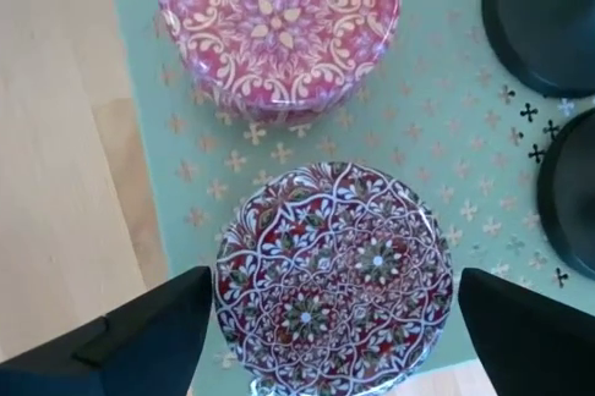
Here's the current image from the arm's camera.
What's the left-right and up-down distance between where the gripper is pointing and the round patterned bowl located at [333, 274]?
Left 0.3 cm and up 0.8 cm.

